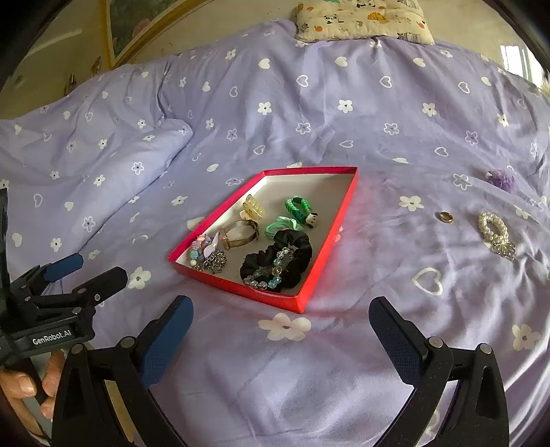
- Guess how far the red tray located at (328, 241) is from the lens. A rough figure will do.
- 23 centimetres.
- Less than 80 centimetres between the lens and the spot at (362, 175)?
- Yes.
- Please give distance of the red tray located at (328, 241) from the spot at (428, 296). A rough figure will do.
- 12 centimetres.
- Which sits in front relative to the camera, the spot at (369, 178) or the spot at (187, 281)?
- The spot at (187, 281).
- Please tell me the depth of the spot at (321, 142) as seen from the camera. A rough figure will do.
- 50 centimetres.
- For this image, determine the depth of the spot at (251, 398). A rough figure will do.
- 11 centimetres.
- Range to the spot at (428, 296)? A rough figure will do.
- 16 centimetres.
